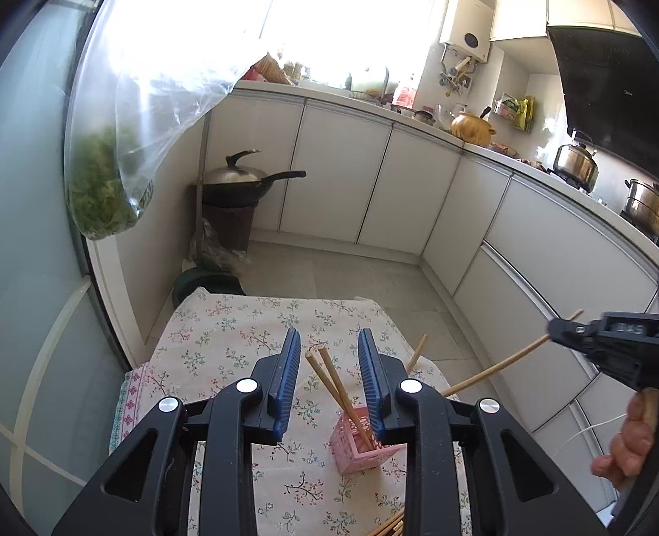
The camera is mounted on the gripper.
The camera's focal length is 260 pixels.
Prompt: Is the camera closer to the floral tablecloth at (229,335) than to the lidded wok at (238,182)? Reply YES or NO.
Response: YES.

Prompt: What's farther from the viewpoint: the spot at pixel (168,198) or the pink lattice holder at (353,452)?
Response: The spot at pixel (168,198).

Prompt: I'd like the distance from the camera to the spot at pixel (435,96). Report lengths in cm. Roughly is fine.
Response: 139cm.

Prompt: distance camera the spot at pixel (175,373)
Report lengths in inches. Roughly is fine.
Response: 14in.

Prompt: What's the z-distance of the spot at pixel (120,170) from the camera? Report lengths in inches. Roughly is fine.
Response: 6in.

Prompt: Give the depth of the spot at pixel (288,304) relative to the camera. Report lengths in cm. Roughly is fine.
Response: 58cm.

